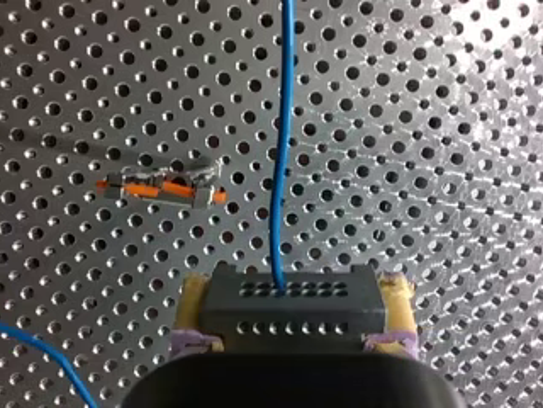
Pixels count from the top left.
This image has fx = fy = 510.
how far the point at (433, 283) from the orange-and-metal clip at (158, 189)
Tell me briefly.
Going straight from the point at (433, 283) to the orange-and-metal clip at (158, 189) covers 22.9 centimeters.
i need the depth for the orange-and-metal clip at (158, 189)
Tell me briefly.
From where the picture was taken, the orange-and-metal clip at (158, 189) is about 17.4 centimeters away.
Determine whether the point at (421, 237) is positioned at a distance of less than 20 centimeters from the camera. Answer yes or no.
No.
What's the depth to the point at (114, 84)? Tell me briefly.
The point at (114, 84) appears at a camera distance of 32.4 centimeters.
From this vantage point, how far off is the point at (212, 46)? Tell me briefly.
The camera is separated from the point at (212, 46) by 32.3 centimeters.
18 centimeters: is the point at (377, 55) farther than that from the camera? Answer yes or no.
Yes.
